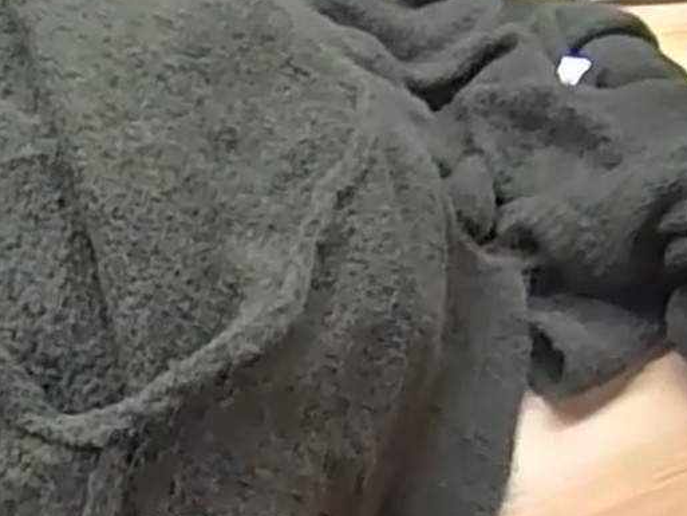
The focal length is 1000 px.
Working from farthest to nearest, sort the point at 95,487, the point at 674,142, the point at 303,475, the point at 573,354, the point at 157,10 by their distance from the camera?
the point at 674,142
the point at 573,354
the point at 157,10
the point at 303,475
the point at 95,487

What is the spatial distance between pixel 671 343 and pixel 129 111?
1.439ft

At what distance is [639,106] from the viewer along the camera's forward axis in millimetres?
830

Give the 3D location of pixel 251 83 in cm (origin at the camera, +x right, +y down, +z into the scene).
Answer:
(-5.0, -9.1, 52.4)

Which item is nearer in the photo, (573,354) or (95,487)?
(95,487)

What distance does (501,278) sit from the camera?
0.703m

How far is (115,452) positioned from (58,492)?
0.028m

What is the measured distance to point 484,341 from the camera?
67.9 cm

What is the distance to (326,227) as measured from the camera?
0.492 m

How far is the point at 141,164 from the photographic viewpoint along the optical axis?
42.2cm

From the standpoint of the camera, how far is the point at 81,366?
1.295ft

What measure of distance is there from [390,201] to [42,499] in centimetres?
24.5

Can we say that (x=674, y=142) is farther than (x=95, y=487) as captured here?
Yes

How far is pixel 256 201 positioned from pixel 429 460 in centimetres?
22.2

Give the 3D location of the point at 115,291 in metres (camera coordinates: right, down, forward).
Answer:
(-0.092, 0.014, 0.395)

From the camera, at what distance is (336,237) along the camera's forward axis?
0.498m

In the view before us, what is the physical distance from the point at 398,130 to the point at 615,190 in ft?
0.584

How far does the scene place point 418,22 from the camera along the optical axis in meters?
0.834

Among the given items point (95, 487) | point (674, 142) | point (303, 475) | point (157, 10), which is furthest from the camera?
point (674, 142)

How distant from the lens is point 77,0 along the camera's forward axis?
1.521 feet

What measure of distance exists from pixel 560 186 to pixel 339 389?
0.331 metres

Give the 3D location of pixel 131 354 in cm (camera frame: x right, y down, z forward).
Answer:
(-8.4, 3.8, 39.1)

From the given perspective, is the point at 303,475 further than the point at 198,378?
Yes
